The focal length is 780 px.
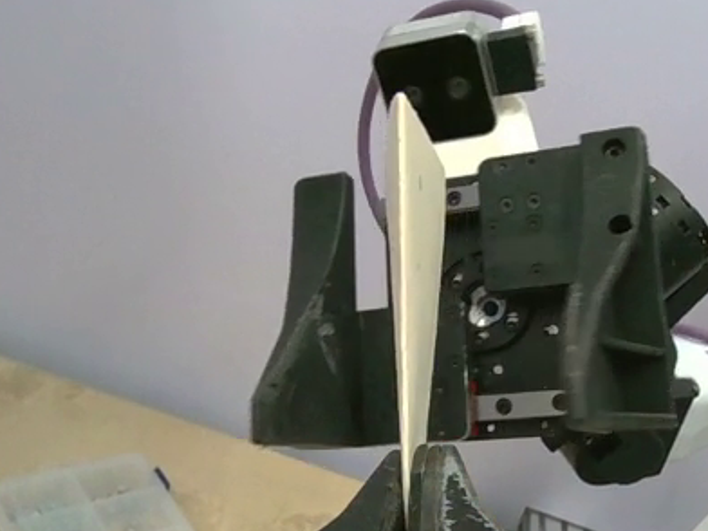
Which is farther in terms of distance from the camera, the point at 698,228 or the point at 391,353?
the point at 698,228

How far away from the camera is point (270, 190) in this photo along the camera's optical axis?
0.818 metres

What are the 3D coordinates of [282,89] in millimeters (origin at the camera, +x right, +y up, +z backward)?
(-64, 167, -776)

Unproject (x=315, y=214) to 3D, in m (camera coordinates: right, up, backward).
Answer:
(-0.013, 0.018, -0.291)

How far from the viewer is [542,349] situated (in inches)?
10.99

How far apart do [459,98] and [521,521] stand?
0.740 meters

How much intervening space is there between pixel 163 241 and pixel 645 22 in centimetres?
53.2

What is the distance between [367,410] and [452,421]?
0.031 m

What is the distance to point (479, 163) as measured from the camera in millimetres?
306

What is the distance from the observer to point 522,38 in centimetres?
29.2

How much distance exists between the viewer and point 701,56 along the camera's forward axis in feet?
2.215

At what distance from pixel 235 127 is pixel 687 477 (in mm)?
632

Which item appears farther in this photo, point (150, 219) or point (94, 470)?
point (150, 219)

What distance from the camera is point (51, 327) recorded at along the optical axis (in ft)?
3.091

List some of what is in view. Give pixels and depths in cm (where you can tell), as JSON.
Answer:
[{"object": "compartment box", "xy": [103, 528], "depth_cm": 68.1}, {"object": "letter", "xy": [410, 304]}]

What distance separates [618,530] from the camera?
90.1 cm

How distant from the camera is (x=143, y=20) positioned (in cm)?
78.2

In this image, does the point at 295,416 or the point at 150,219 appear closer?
the point at 295,416
